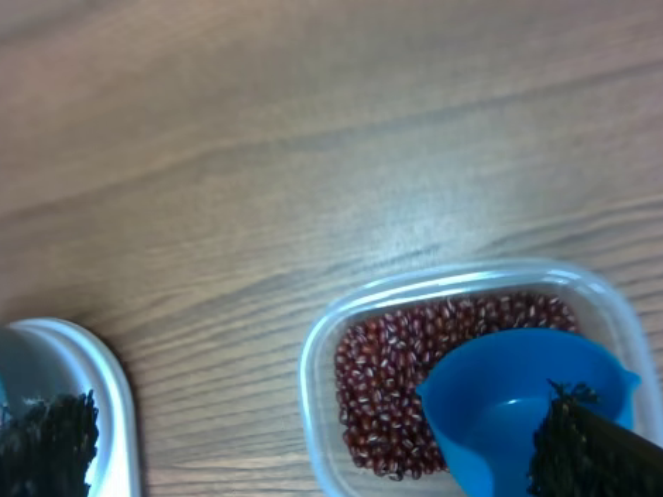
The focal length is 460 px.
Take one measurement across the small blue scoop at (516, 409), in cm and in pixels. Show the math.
Physical span ≈ 8.4 cm
Edge pixels: (448, 465), (596, 344)
Span in pixels = √((596 − 448)² + (465 − 344)²) = 191 px
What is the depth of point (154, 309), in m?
0.336
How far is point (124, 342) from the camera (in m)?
0.339
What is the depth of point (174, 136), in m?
0.347
